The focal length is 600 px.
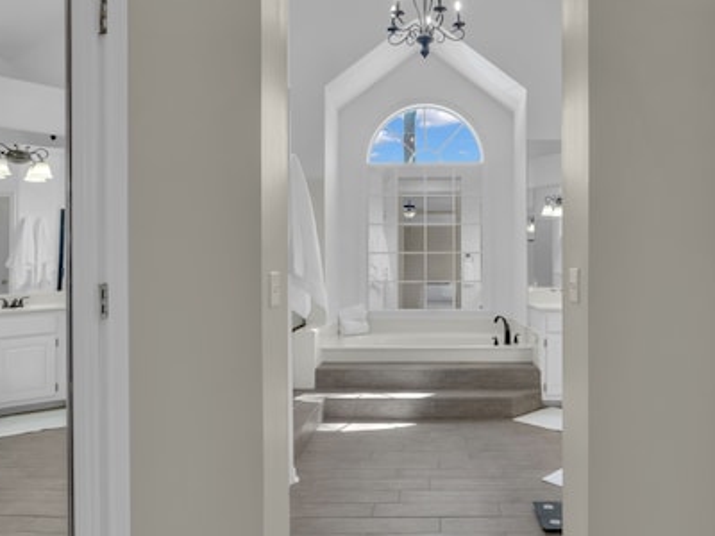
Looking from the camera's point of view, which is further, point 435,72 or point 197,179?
point 435,72

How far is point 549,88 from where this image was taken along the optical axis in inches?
216

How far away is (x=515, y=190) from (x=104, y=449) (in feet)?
15.8

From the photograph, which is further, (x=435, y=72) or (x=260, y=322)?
(x=435, y=72)

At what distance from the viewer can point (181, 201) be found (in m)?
1.88

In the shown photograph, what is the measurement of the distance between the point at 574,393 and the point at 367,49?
468cm

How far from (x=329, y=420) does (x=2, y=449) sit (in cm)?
320

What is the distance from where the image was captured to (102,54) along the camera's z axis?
171 centimetres

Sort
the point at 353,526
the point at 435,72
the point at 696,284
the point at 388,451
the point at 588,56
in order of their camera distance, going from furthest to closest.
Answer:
the point at 435,72
the point at 388,451
the point at 353,526
the point at 588,56
the point at 696,284

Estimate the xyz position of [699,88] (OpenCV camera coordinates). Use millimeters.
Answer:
(987, -519, 1633)

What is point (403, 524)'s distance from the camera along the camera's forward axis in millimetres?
2712

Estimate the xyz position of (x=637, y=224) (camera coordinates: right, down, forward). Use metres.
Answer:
(0.87, -0.14, 1.78)

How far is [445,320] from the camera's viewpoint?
6127 millimetres

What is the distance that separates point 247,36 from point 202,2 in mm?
169

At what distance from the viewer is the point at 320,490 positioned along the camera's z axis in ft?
10.5

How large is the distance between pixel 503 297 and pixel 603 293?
166 inches

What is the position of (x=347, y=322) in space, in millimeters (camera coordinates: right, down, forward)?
(-78, 541, 5989)

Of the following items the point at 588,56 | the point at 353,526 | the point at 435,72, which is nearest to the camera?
the point at 588,56

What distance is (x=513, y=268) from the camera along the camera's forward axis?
582cm

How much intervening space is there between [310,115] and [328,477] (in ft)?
11.8

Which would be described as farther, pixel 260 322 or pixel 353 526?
pixel 353 526

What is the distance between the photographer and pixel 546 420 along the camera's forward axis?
4370 millimetres

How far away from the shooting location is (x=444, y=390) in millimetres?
4800
